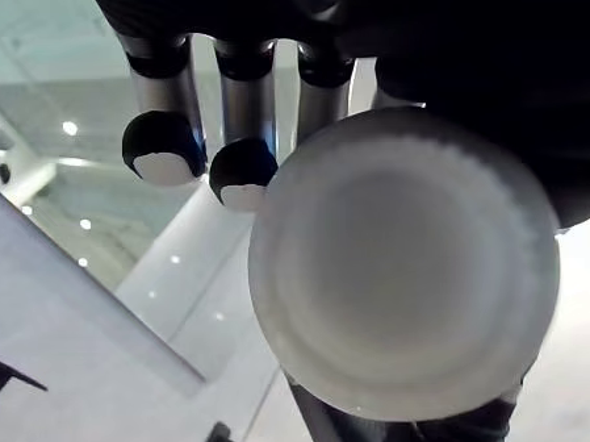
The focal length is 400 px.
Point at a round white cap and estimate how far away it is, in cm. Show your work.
Pixel: (401, 258)
Edge pixels: (261, 210), (545, 331)
Span in the image = sqrt((545 - 261)^2 + (331 - 210)^2) = 309 px
Physical span: about 5.7 cm
Distance = focal length * physical span / span in the image = 400 * 5.7 / 309 = 7.4 cm
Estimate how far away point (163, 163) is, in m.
0.112
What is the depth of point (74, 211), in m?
0.422
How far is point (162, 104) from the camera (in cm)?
10.9
